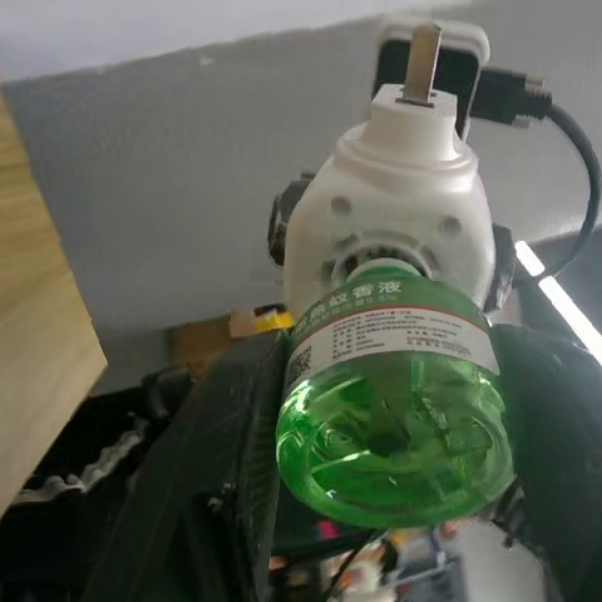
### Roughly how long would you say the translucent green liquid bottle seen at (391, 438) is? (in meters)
About 0.047 meters

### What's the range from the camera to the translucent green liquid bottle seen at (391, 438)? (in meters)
About 0.081 meters

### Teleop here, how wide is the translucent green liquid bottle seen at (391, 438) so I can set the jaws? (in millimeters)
About 33 millimeters

